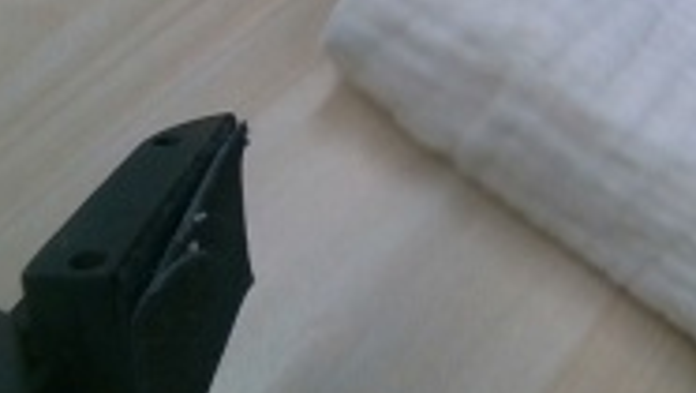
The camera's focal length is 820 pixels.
Depth reading at pixel (686, 9)?
Answer:
about 6.8 inches
Please tell me the depth of pixel (514, 80) as seen from the camera.
Answer:
about 6.1 inches
depth from camera for pixel (488, 5)
Answer:
about 6.1 inches
distance from camera to pixel (155, 46)?
Answer:
about 7.3 inches
